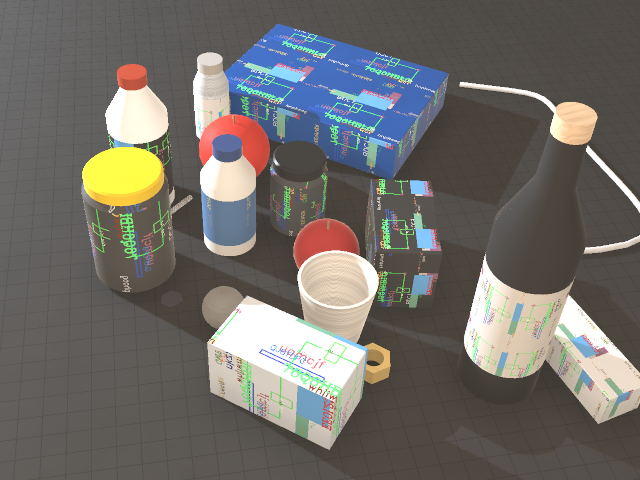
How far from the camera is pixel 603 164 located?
1058 millimetres

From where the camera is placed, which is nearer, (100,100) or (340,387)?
(340,387)

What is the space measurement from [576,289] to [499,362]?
0.200m

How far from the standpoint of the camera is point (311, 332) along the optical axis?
2.449 feet

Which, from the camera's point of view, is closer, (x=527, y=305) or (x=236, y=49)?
(x=527, y=305)

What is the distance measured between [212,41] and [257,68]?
178mm

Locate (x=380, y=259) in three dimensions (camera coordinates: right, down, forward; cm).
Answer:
(5.9, 1.9, 82.4)

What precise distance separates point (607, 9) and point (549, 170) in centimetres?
86.2

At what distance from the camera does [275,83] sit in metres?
1.072

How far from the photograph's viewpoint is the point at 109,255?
0.829 meters

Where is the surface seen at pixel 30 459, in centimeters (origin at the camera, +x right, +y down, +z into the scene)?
(-24.8, 18.8, 72.2)

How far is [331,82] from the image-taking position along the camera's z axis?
1080 mm

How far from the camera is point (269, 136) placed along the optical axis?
106.9 centimetres

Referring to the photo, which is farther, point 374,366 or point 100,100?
point 100,100

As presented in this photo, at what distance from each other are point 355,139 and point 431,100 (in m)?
0.130

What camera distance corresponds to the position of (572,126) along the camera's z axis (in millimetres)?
602

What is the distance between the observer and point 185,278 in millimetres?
887

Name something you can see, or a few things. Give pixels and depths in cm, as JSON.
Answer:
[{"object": "bottle", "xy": [228, 198], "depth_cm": 85.9}]
